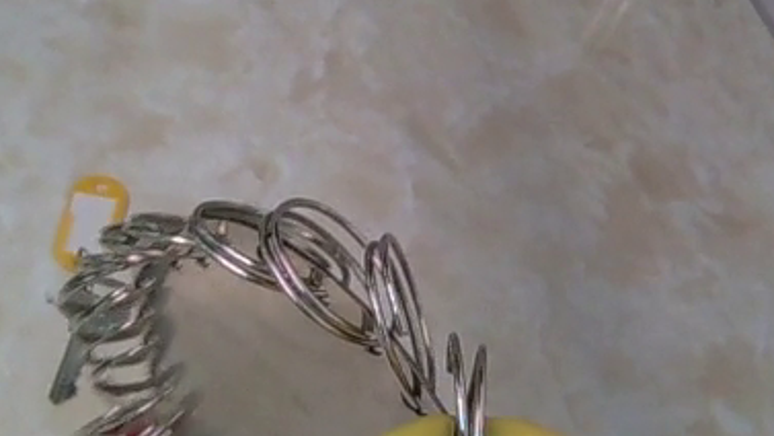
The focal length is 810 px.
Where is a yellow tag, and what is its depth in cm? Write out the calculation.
Position in the image: (95, 204)
Endpoints: (51, 250), (116, 181)
Span in the image = sqrt((116 - 51)^2 + (250 - 181)^2) = 95 px
Real span: about 4.0 cm
Depth = focal length * real span / span in the image = 810 * 4.0 / 95 = 34.1 cm
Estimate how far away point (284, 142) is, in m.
0.400
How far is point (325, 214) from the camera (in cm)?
36.8
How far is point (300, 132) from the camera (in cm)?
40.8
